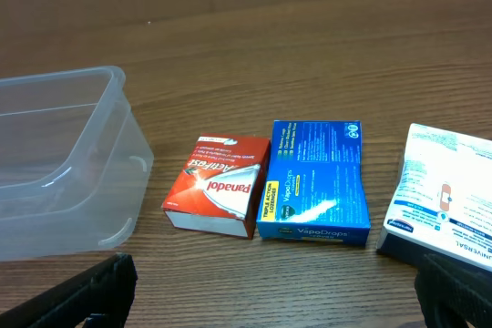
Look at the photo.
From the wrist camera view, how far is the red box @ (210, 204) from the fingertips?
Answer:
14.1 cm.
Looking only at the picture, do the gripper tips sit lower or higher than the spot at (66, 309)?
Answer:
Higher.
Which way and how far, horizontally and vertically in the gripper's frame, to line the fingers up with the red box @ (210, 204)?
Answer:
Left: 4.7 cm, then down: 5.3 cm.
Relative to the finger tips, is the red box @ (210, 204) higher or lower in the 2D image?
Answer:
Higher.
